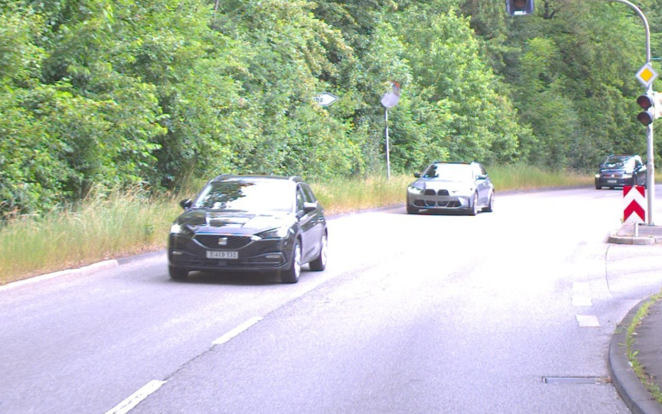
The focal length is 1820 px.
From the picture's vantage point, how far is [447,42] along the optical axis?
2607 inches

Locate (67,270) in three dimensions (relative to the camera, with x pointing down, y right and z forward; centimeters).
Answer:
(84, -352, 2434)

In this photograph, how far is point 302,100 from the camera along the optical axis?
43.3m

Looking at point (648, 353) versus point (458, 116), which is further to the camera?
point (458, 116)

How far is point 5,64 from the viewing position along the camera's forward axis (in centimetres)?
2436

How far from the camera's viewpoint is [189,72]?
3347 cm

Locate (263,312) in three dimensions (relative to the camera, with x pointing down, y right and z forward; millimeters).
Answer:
(1182, -764, 20538)

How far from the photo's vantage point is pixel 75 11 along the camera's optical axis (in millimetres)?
28493

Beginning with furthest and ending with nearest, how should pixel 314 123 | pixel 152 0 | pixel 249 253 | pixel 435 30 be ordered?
pixel 435 30 → pixel 314 123 → pixel 152 0 → pixel 249 253

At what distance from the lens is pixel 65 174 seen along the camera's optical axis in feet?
89.4

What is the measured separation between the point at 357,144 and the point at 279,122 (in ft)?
22.8

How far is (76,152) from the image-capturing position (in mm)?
28373

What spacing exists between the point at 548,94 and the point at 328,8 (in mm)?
33490

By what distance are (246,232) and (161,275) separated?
1.59 metres

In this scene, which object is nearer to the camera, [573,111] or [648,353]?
[648,353]

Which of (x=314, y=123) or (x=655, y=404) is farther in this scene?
(x=314, y=123)

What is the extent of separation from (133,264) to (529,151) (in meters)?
45.3

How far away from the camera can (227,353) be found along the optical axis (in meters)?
16.0

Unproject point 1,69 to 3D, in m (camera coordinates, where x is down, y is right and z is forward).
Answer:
(-1.83, -4.39, 24.31)

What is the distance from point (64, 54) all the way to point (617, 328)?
12.3 m

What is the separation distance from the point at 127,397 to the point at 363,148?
37.3 meters

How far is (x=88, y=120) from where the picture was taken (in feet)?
93.0

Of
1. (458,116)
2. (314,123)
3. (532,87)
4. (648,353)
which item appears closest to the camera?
(648,353)
